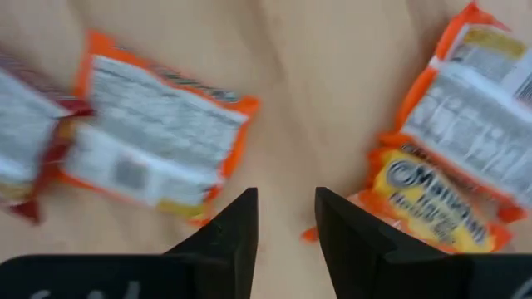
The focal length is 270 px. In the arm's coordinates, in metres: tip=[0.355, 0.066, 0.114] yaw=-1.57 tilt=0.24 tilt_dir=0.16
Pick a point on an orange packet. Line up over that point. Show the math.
Orange packet: at (462, 127)
Spot straight below the gripper: (282, 155)
Gap right in the picture ≈ 0.130 m
Gap up in the picture ≈ 0.026 m
Picture right, in the arm's axes = (cos(yaw), sin(yaw)) = (cos(-1.57), sin(-1.57)) = (0.001, -1.000)
Picture up, in the arm's axes = (-sin(yaw), cos(yaw)) = (1.000, 0.001)
Move = gap right * picture right + gap up * picture up = 0.130 * (0.001, -1.000) + 0.026 * (1.000, 0.001) = (0.026, -0.130) m
Target = tip + move = (0.355, 0.066) + (0.026, -0.130) = (0.381, -0.064) m
Length of the move = sqrt(0.026^2 + (-0.130)^2) = 0.133 m
Already lined up (within 0.02 m)? 0.133 >= 0.02, so no
